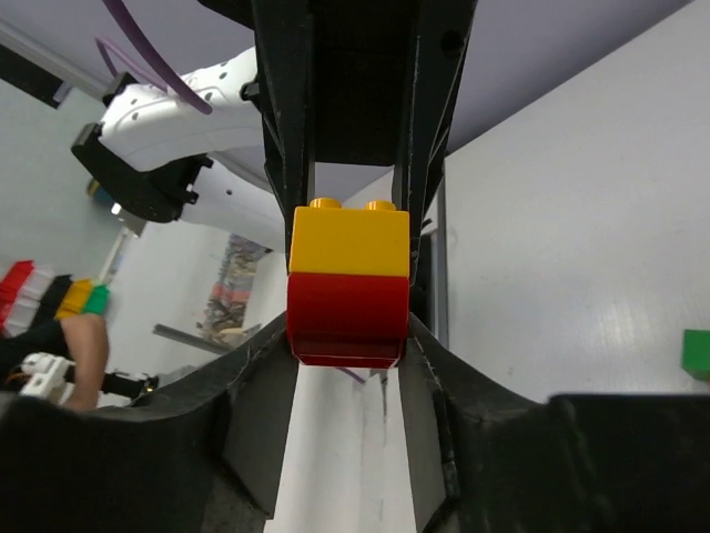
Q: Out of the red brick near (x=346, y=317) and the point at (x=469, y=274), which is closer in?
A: the red brick near (x=346, y=317)
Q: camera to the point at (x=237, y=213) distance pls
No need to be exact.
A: 48 centimeters
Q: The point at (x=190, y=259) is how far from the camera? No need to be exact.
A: 247 centimeters
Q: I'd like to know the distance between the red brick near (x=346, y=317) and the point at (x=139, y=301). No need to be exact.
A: 239 centimeters
